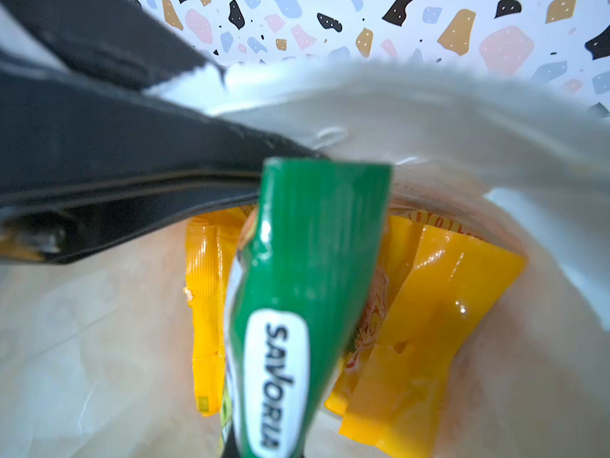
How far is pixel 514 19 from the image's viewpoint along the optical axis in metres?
0.388

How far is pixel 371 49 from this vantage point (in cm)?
46.4

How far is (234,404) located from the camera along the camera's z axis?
58 millimetres

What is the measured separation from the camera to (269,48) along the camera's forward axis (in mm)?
517

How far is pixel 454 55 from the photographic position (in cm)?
43.8

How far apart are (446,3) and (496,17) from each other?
6.1cm

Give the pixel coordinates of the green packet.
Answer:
(305, 260)

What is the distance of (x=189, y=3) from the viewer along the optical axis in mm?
491

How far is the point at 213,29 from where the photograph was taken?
1.706 ft

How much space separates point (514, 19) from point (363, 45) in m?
0.183

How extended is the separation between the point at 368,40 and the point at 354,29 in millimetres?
28

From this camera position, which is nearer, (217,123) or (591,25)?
(217,123)

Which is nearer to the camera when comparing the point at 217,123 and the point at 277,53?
the point at 217,123

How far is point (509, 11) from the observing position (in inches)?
15.09

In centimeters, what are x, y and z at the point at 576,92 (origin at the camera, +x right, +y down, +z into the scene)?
(35.0, -16.8, 43.1)

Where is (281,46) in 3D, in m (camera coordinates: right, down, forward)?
(-0.045, -0.309, 0.508)

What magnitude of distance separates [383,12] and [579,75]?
0.842 ft
